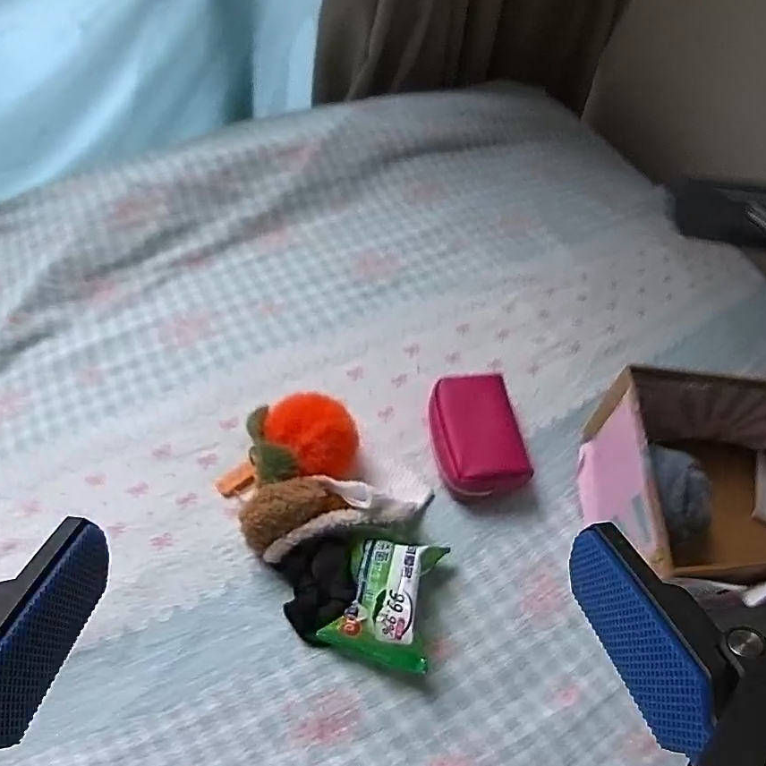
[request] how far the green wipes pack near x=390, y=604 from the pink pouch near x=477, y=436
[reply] 153 millimetres
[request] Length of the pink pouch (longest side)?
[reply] 104 millimetres
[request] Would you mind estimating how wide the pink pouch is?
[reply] 72 millimetres
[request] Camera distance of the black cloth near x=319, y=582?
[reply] 364 millimetres
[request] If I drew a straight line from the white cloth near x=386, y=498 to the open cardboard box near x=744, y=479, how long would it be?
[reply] 381 millimetres
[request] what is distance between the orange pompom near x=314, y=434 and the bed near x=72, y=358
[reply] 257 millimetres
